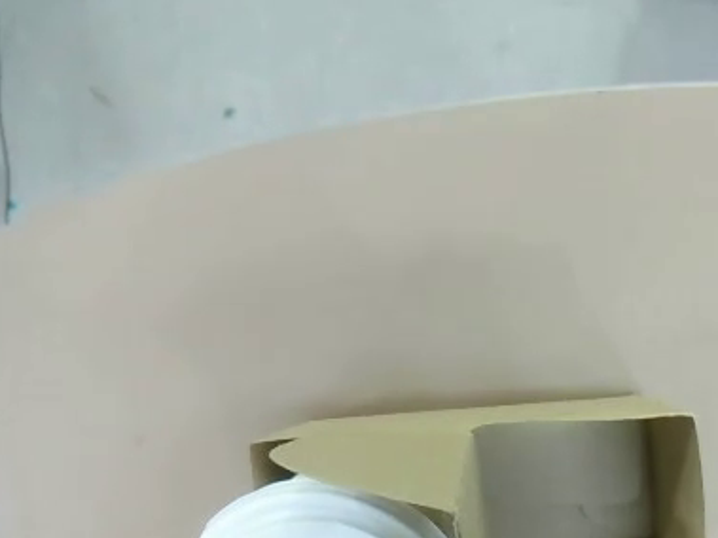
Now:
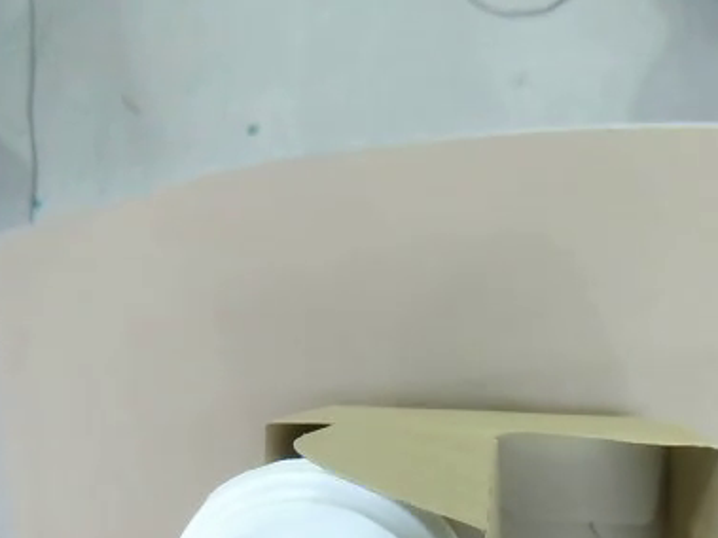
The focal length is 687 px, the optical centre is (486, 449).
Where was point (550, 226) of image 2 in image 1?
[563, 195]
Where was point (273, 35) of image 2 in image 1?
[244, 15]
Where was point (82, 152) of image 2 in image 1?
[55, 149]
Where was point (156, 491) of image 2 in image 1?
[151, 507]
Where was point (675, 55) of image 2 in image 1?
[659, 14]
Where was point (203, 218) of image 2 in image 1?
[183, 208]
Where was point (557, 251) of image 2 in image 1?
[572, 221]
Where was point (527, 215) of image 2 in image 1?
[537, 184]
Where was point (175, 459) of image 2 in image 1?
[169, 471]
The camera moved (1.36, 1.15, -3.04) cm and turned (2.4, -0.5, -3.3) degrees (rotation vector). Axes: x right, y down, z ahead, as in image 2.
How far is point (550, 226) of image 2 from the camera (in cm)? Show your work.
In image 1: (563, 195)
Lens distortion: too large to triangulate
Depth by eye ≈ 37.8 cm
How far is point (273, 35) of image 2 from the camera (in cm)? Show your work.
In image 1: (244, 15)
Lens distortion: too large to triangulate
Depth by eye ≈ 118.8 cm
